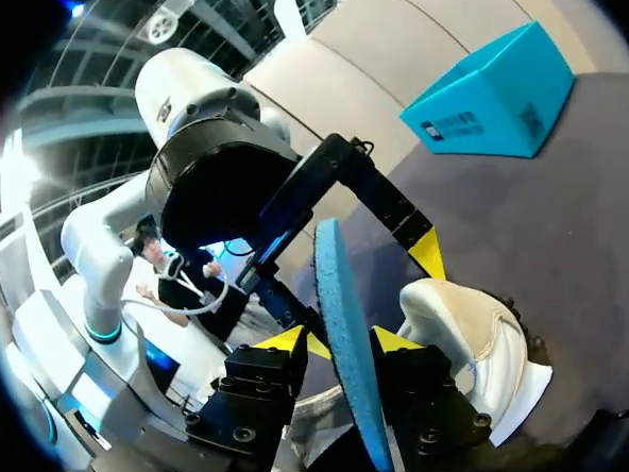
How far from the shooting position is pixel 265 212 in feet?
0.45

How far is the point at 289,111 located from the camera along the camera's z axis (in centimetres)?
136.8

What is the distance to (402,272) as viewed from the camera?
1.019 feet

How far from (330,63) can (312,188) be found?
1.82 metres

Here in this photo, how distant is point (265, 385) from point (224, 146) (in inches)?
3.87

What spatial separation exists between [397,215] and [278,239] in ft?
0.26

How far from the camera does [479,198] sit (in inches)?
9.91

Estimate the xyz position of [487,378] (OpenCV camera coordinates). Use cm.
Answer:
(6.6, 5.6, 5.4)

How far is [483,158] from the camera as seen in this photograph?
29.4cm

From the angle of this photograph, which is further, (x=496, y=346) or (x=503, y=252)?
(x=503, y=252)

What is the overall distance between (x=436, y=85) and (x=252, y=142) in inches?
24.76

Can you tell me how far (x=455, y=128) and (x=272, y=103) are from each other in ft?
4.53

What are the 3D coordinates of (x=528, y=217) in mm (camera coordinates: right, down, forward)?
(226, -24, 156)

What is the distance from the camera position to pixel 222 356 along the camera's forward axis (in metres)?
2.34

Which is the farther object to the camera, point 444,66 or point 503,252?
point 444,66

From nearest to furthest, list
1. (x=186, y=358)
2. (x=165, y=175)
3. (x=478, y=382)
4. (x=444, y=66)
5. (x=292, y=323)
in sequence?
1. (x=478, y=382)
2. (x=165, y=175)
3. (x=292, y=323)
4. (x=444, y=66)
5. (x=186, y=358)

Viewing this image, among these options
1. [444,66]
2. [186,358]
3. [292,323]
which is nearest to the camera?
[292,323]

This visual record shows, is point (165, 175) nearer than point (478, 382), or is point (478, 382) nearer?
point (478, 382)

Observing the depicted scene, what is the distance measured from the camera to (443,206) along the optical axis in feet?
1.06

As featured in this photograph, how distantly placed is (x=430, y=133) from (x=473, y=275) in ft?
1.24

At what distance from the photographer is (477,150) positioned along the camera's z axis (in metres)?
0.31

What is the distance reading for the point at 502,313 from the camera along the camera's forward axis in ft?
0.22

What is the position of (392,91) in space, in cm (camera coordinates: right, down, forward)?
(58.4, -116.2, 143.9)
